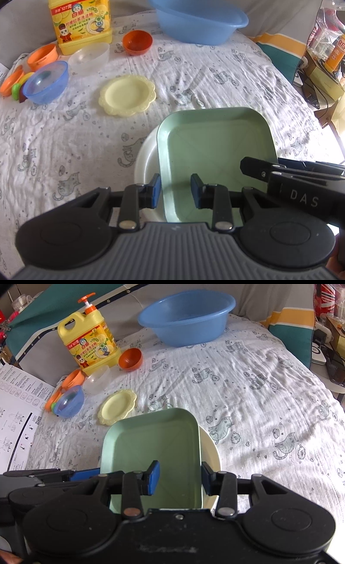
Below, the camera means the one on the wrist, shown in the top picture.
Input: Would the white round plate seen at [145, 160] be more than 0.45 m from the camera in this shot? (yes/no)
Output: no
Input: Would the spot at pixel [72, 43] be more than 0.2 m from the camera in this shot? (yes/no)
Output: yes
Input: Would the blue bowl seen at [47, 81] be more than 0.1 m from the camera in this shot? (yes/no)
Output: yes
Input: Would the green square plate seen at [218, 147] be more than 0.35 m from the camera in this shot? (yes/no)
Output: no
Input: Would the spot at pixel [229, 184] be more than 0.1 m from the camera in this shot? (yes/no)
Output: yes
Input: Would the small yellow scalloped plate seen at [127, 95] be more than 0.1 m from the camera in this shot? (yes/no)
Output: yes
